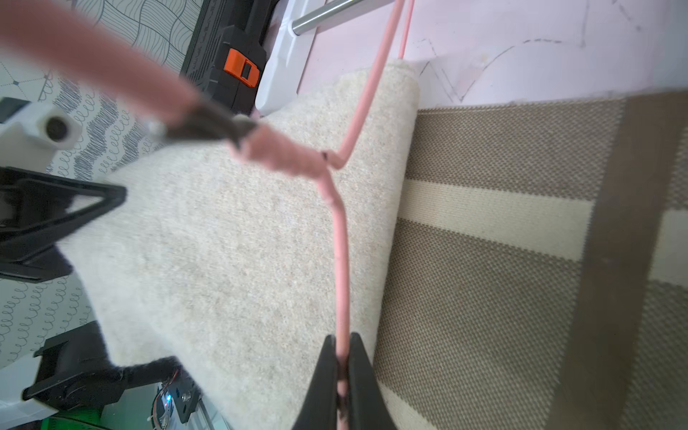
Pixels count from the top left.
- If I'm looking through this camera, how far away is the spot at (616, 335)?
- 0.115 meters
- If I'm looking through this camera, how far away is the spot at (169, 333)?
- 0.161 meters
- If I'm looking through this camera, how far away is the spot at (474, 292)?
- 0.159 meters
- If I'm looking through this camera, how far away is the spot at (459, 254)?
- 0.169 meters
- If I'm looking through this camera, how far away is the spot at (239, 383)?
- 0.145 meters
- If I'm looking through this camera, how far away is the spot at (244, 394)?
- 0.145 meters
